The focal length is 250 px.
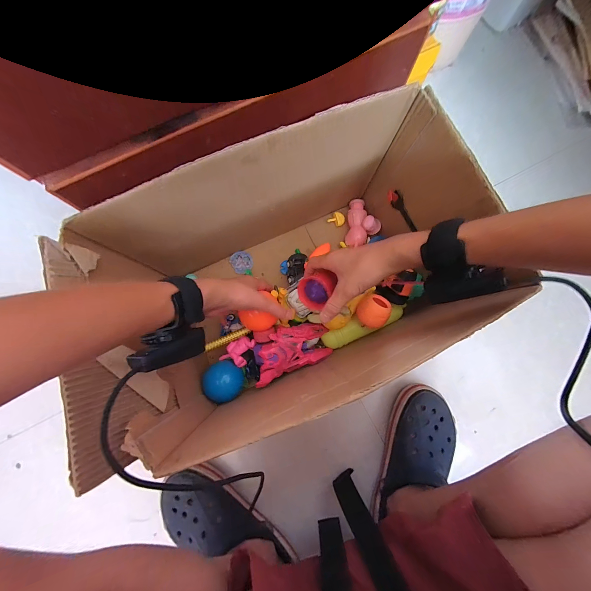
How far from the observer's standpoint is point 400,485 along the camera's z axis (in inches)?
15.18

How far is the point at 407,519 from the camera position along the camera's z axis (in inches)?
11.07

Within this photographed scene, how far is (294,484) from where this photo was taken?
1.443 ft

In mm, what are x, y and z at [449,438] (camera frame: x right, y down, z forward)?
(257, 239, 416)

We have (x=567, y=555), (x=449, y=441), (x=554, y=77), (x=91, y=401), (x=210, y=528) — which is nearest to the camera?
(x=567, y=555)

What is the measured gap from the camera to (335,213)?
1.638ft

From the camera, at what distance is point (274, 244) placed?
508 mm

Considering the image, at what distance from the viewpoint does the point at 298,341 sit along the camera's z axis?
1.341 ft

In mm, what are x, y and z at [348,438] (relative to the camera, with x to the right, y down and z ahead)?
(99, 264, 461)

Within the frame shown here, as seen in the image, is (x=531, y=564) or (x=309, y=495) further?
(x=309, y=495)

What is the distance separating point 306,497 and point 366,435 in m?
0.15

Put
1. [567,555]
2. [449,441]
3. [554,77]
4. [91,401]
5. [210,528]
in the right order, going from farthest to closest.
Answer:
[554,77] → [449,441] → [210,528] → [91,401] → [567,555]

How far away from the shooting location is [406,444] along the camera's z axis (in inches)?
15.94

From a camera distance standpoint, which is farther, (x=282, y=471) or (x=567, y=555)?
(x=282, y=471)

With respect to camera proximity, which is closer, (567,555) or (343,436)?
(567,555)

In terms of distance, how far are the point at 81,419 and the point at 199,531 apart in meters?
0.28

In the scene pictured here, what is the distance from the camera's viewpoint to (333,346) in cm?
44.0

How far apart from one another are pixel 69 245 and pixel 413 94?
0.41 m

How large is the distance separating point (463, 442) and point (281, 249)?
19.67 inches

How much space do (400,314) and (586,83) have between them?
716 mm

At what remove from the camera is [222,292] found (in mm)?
292

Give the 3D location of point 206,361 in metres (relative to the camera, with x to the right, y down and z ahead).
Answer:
(-0.160, 0.118, 0.447)

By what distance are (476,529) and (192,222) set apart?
45.7 cm
